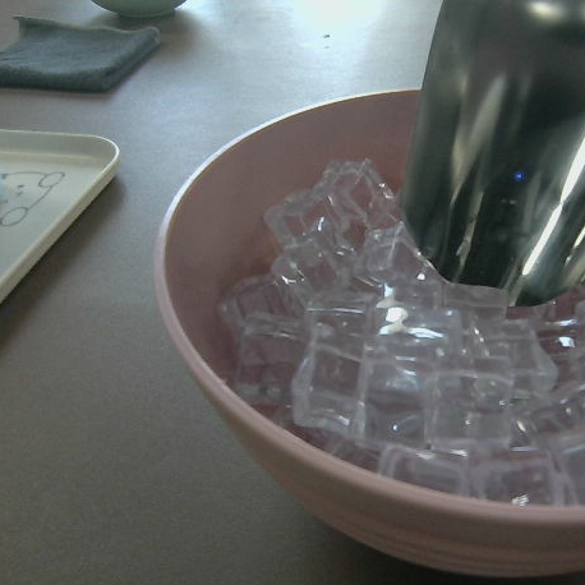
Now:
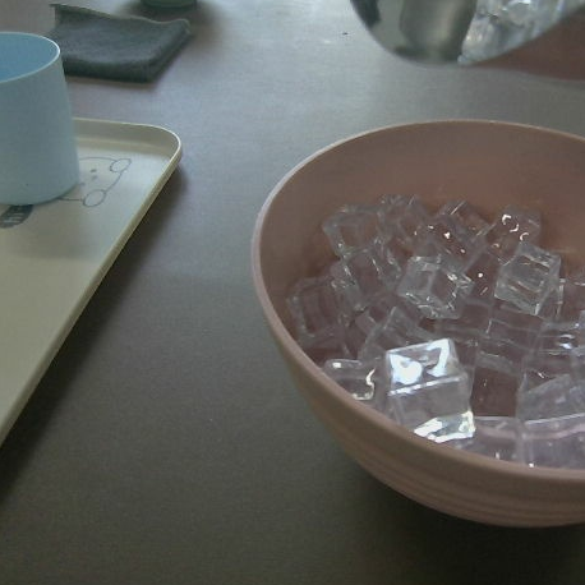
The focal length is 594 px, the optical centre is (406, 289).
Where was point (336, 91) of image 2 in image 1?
[308, 94]
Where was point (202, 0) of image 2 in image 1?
[180, 9]
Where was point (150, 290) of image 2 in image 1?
[53, 320]
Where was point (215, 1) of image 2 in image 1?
[193, 10]
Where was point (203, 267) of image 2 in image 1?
[122, 291]
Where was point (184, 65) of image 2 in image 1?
[147, 74]
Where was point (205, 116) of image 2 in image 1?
[158, 125]
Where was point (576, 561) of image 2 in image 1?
out of view
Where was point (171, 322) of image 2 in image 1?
[70, 358]
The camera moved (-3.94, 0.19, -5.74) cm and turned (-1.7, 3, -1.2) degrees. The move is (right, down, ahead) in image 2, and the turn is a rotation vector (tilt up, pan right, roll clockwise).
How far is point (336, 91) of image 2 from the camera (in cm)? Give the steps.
In image 1: (308, 94)
Lens distortion: small
Corrected for the turn = (308, 94) rotated by (1.7, -3, 1.2) degrees = (279, 70)
Parallax in x = 279 - 336 = -57 px
Pixels from centre = 279 - 406 = -127 px
Depth = (focal length * move right - pixels from centre * move ahead) / parallax = (594 * (-3.94) - (-127) * (-5.74)) / (-57) = (-2340.36 - 728.98) / (-57) = -3069.34 / (-57) = 53.8 cm
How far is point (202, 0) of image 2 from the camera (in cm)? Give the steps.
In image 1: (180, 9)
Lens distortion: small
Corrected for the turn = (180, 9) rotated by (1.7, -3, 1.2) degrees = (146, -24)
Parallax in x = 146 - 202 = -56 px
Pixels from centre = 146 - 406 = -260 px
Depth = (focal length * move right - pixels from centre * move ahead) / parallax = (594 * (-3.94) - (-260) * (-5.74)) / (-56) = (-2340.36 - 1492.4) / (-56) = -3832.76 / (-56) = 68.4 cm
